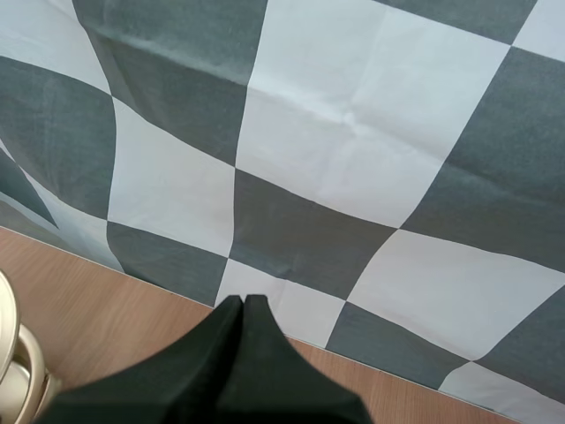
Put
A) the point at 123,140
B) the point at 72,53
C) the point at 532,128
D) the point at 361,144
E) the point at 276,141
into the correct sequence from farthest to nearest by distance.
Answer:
the point at 123,140 > the point at 72,53 > the point at 276,141 > the point at 361,144 > the point at 532,128

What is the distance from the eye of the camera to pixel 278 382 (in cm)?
6.1

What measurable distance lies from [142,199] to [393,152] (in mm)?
293

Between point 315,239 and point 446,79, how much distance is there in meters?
0.193

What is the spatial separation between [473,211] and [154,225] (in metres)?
0.348

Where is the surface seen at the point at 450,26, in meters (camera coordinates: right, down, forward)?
(0.102, -0.116, 0.207)

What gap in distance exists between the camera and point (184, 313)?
44.6cm

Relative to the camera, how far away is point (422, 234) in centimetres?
30.1

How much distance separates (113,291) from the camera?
0.447 meters

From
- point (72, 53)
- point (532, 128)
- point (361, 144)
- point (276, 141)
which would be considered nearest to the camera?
point (532, 128)

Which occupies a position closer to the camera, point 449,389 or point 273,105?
point 273,105

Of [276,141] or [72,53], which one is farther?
[72,53]

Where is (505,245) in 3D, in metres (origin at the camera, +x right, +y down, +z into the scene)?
(0.185, 0.025, 0.284)

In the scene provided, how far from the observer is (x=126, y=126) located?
1.171ft

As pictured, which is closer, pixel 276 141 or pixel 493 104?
pixel 493 104

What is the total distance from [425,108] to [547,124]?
7.3 centimetres

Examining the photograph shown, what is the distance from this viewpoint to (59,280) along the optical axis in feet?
1.448

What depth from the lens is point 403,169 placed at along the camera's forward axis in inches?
10.26

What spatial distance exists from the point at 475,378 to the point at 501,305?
13.7 cm

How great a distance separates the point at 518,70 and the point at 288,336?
0.380 meters

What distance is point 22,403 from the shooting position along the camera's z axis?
0.298m

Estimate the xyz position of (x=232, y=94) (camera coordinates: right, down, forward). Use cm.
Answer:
(-4.2, -9.8, 27.5)

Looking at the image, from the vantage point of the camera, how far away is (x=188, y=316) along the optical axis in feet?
1.460
